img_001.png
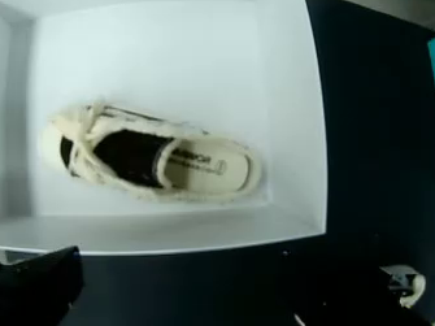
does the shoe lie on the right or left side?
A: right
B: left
B
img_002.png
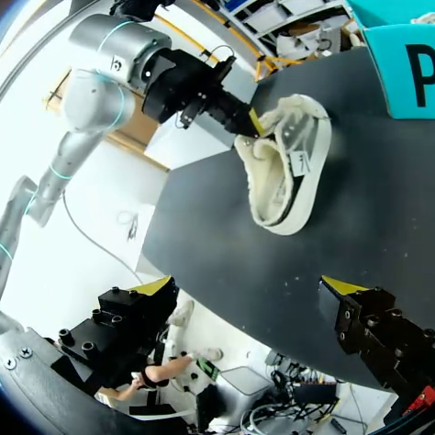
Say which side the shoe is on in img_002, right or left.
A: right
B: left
A
